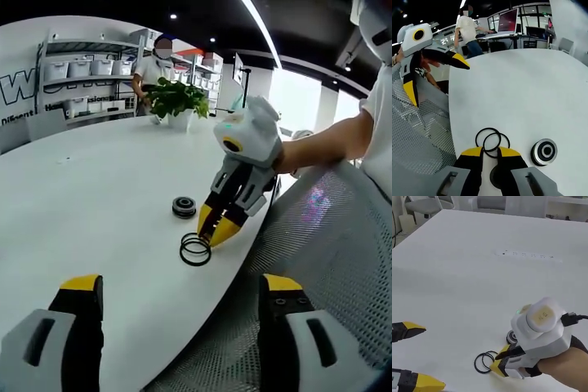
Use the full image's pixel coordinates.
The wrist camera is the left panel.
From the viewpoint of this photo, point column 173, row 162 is 50.5cm away.
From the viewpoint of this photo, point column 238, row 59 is 163.7cm away.
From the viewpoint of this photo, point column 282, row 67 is 384.0cm away.
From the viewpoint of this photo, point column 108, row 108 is 212.7cm away.
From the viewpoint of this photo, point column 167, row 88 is 80.6cm away.
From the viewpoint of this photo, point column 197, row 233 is 26.8cm away.
